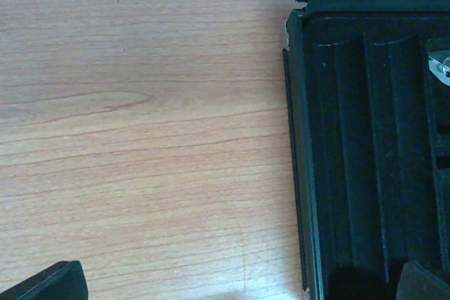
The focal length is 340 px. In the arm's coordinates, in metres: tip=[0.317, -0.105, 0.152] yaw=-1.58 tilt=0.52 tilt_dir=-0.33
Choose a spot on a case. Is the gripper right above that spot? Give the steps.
Case: at (403, 52)
Where the gripper would land: (204, 222)
Gap right in the picture ≈ 0.142 m
Gap up in the picture ≈ 0.120 m
Picture right, in the arm's axes = (cos(yaw), sin(yaw)) = (cos(-1.58), sin(-1.58)) = (-0.009, -1.000)
Picture up, in the arm's axes = (-sin(yaw), cos(yaw)) = (1.000, -0.009)
Move = gap right · picture right + gap up · picture up = 0.142 · (-0.009, -1.000) + 0.120 · (1.000, -0.009) = (0.119, -0.143) m
New position = tip + move = (0.317, -0.105) + (0.119, -0.143) = (0.436, -0.248) m
Distance to move = √(0.119² + (-0.143)²) = 0.186 m
Lined up (within 0.02 m)? 0.186 ≥ 0.02, so no
